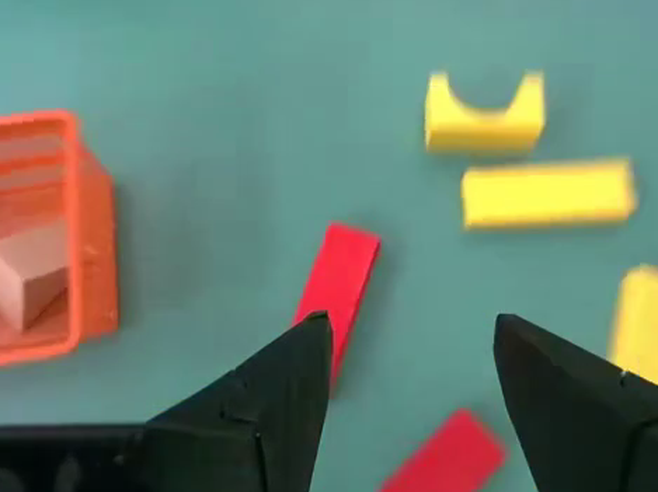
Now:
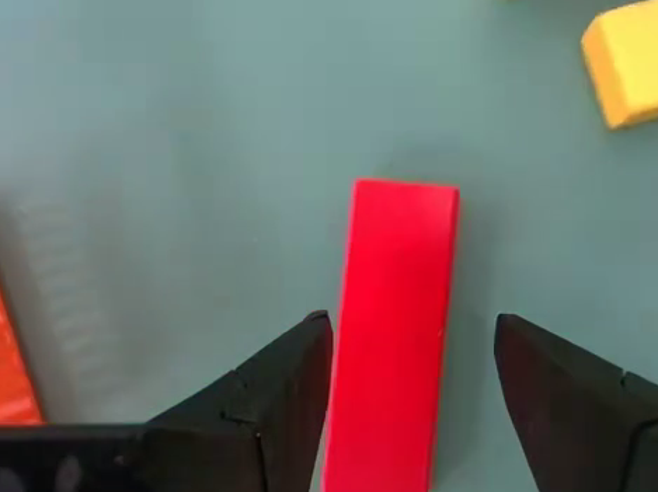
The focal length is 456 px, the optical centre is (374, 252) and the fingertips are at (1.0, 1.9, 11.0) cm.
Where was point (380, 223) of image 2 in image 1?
[335, 252]
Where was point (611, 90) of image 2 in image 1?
[466, 206]
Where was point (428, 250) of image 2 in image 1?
[355, 275]
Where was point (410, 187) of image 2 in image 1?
[357, 232]
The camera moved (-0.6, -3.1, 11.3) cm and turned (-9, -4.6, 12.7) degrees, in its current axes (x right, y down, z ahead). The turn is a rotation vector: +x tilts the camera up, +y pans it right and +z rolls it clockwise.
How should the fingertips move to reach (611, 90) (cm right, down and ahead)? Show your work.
In image 1: (466, 206)
Lens distortion: small
Without the rotation = (466, 206) rotated by (9, 4.6, -12.7) degrees = (487, 106)
Disparity in x = 487 - 611 = -124 px
Pixels from centre = 487 - 374 = 113 px
Depth = (focal length × move right - pixels from centre × move ahead) / disparity = (456 × (-0.6) - 113 × 11.3) / (-124) = (-273.6 - 1276.9) / (-124) = -1550.5 / (-124) = 12.5 cm
Right of the camera = (x - centre x) × depth / focal length = (611 - 374) × 12.5 / 456 = 6.5 cm
Down from the camera = (y - centre y) × depth / focal length = (90 - 252) × 12.5 / 456 = -4.4 cm
From the fingertips = (right, down, depth) - fingertips = (6.5, -4.4, 12.5) - (1.0, 1.9, 11.0) = (5.5, -6.3, 1.5) cm
If I closed now, would that point be between the fingertips? no
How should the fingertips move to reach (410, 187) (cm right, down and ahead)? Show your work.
In image 1: (357, 232)
Lens distortion: small
Without the rotation = (357, 232) rotated by (9, 4.6, -12.7) degrees = (381, 160)
Disparity in x = 381 - 410 = -29 px
Pixels from centre = 381 - 374 = 7 px
Depth = (focal length × move right - pixels from centre × move ahead) / disparity = (456 × (-0.6) - 7 × 11.3) / (-29) = (-273.6 - 79.1) / (-29) = -352.7 / (-29) = 12.2 cm
Right of the camera = (x - centre x) × depth / focal length = (410 - 374) × 12.2 / 456 = 1.0 cm
Down from the camera = (y - centre y) × depth / focal length = (187 - 252) × 12.2 / 456 = -1.7 cm
From the fingertips = (right, down, depth) - fingertips = (1.0, -1.7, 12.2) - (1.0, 1.9, 11.0) = (0.0, -3.6, 1.2) cm
If I closed now, would that point be between the fingertips? no
